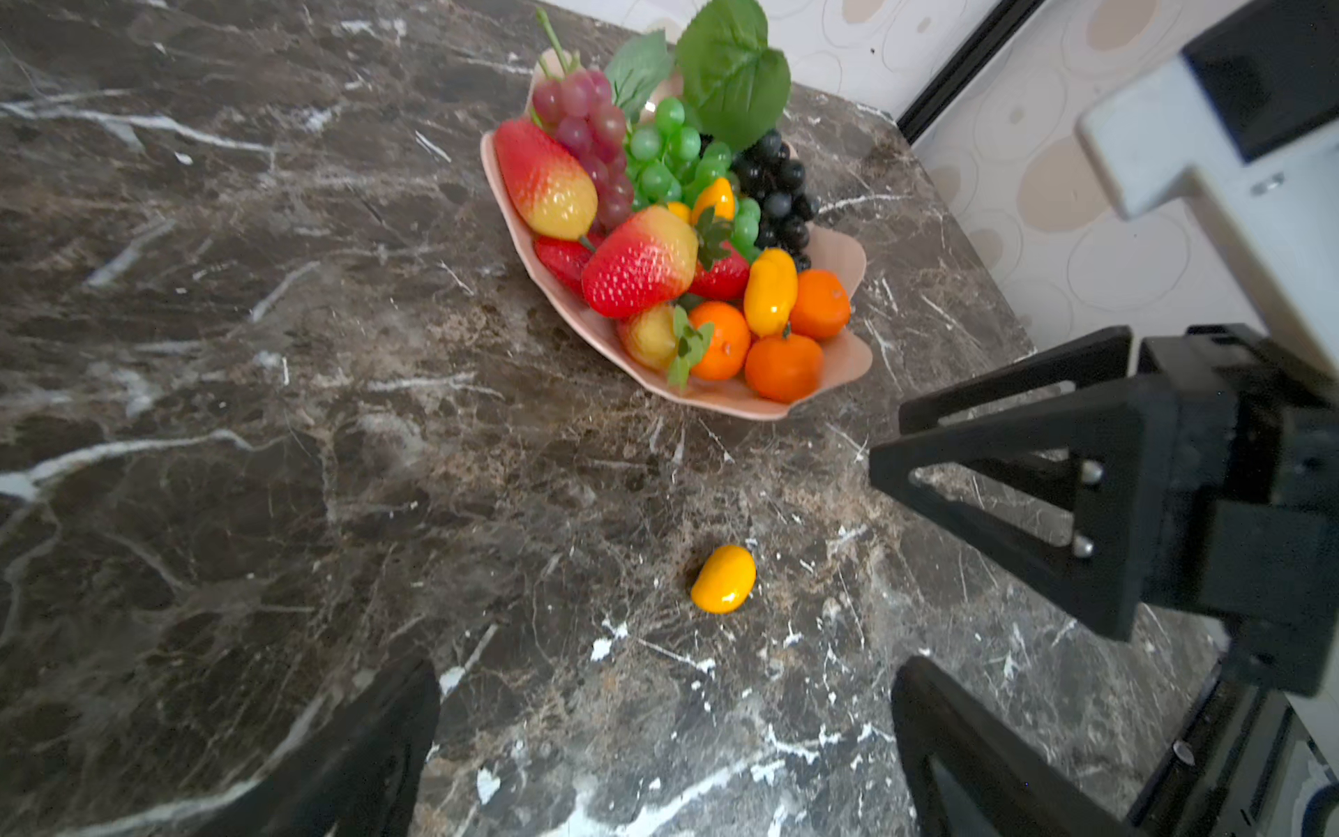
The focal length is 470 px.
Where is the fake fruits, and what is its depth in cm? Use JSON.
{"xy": [637, 260], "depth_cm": 21.4}
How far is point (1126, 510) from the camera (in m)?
0.121
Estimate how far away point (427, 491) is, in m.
0.215
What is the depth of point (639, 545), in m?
0.248
